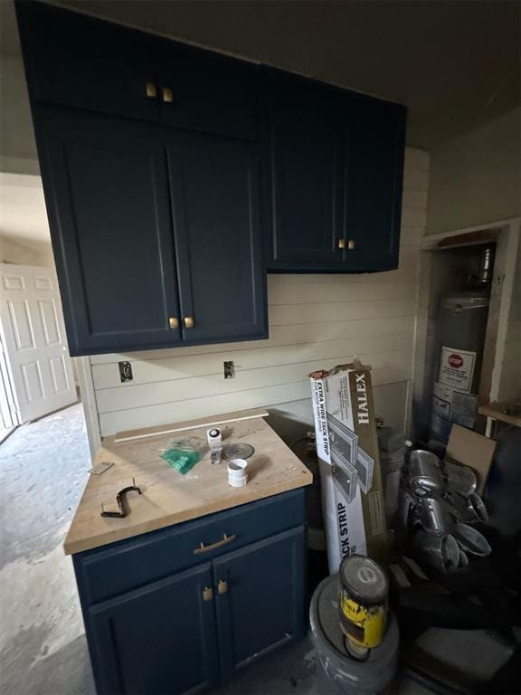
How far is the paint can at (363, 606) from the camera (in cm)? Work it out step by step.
Edge pixels: (362, 555), (362, 659)
Physical size: about 36.7 cm
Size in the image = 659 - 555 = 104 px
Focal length: about 270 px
Depth = focal length * physical size / size in the image = 270 * 36.7 / 104 = 95.3 cm
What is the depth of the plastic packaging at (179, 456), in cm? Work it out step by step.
Edge pixels: (198, 439), (171, 467)
Physical size: about 17.5 cm
Size in the image = sqrt((198 - 171)^2 + (467 - 439)^2) = 39 px
Depth = focal length * physical size / size in the image = 270 * 17.5 / 39 = 121.2 cm
